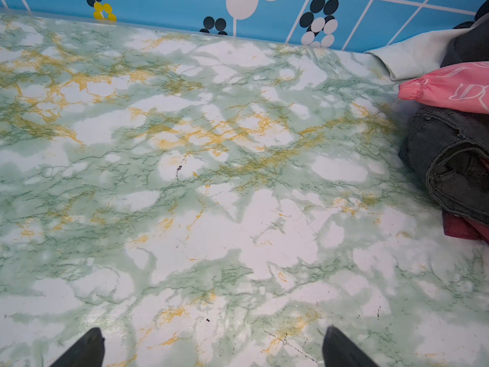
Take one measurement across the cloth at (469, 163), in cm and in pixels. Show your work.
True size ≈ 12.6 cm
Edges: (463, 216), (476, 114)
Apparent size = √((476 − 463)² + (216 − 114)²) = 103 px
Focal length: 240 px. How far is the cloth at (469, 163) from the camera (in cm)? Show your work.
Distance from the camera = focal length × true size ÷ apparent size = 240 × 12.6 ÷ 103 = 29.4 cm
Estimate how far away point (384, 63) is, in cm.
45.4
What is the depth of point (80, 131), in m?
0.317
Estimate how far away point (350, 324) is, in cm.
26.9
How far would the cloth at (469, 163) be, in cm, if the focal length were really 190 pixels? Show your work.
Distance from the camera = focal length × true size ÷ apparent size = 190 × 12.6 ÷ 103 = 23.2 cm
